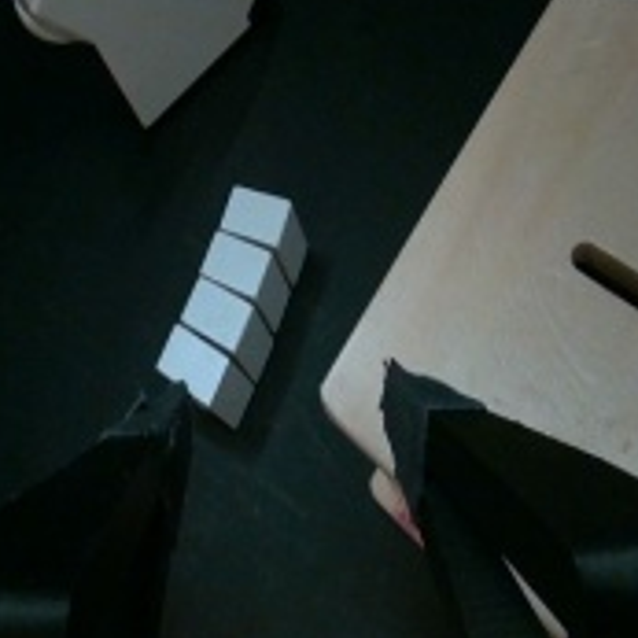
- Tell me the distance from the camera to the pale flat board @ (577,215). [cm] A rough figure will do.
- roughly 19 centimeters
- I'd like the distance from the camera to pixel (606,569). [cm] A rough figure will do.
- roughly 6 centimeters
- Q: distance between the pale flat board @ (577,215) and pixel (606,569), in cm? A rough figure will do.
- roughly 14 centimeters
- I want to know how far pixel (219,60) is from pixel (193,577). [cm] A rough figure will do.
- roughly 25 centimeters
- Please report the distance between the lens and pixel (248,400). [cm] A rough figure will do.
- roughly 30 centimeters
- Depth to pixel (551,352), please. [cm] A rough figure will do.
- roughly 18 centimeters
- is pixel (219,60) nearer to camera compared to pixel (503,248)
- no
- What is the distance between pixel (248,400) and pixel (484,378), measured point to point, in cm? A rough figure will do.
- roughly 15 centimeters
